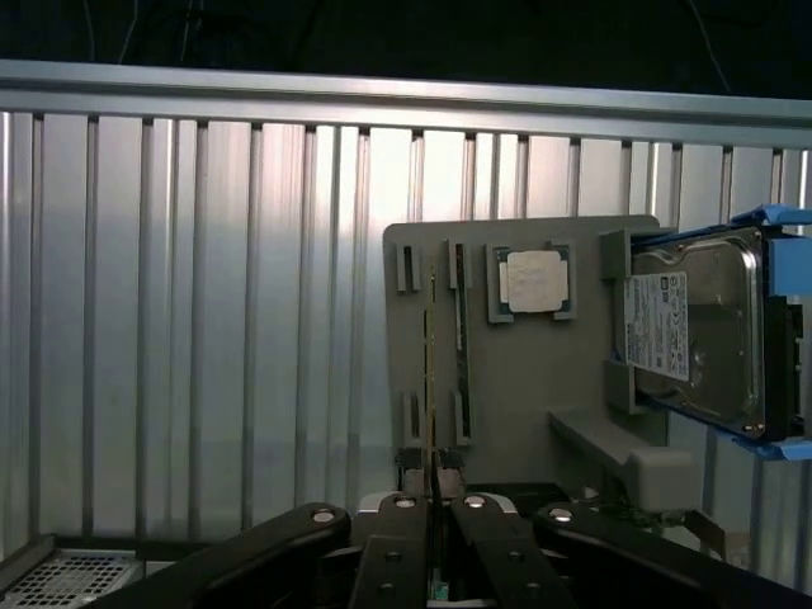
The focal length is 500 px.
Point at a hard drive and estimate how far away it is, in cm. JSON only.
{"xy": [712, 341], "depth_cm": 25.2}
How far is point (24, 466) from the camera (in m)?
0.37
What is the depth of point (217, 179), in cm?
36.9
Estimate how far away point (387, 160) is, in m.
0.37
